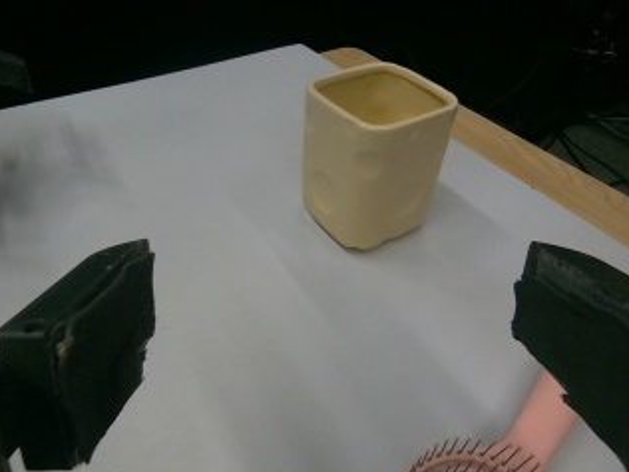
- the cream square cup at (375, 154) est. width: 98 mm
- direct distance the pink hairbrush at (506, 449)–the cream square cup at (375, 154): 169 mm
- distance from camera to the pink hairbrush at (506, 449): 203 mm
